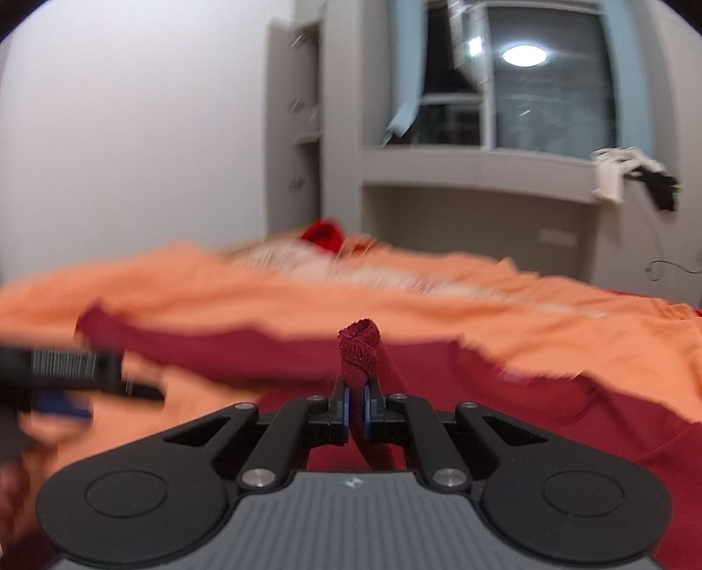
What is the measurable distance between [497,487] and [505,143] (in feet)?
8.420

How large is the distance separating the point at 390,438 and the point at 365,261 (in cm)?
106.1

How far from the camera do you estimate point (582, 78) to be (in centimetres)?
154.6

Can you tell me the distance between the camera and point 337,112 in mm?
1754

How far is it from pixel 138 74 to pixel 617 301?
2.182m

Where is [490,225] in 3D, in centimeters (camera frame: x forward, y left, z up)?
(202.1, -90.9, 53.0)

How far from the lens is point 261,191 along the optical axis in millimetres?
1911

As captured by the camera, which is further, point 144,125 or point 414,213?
point 414,213

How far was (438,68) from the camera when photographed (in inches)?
75.37

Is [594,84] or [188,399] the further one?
[594,84]

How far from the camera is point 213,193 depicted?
1.630 m

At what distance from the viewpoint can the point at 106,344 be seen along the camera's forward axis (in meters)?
0.346

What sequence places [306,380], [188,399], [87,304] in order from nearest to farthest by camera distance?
[188,399]
[306,380]
[87,304]

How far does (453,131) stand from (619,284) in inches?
63.47

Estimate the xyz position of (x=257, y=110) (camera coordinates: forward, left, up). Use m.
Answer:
(1.699, 0.606, 1.204)

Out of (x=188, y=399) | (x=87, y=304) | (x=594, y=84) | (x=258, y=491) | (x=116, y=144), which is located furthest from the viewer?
(x=594, y=84)

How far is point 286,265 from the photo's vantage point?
2.914ft

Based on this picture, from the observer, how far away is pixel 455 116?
6.828 ft

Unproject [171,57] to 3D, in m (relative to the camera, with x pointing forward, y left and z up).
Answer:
(1.113, 0.949, 1.275)

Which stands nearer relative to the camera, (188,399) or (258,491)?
(258,491)

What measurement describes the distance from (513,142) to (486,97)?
0.396 m

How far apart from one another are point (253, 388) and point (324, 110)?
6.474 ft

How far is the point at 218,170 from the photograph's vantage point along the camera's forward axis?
63.45 inches
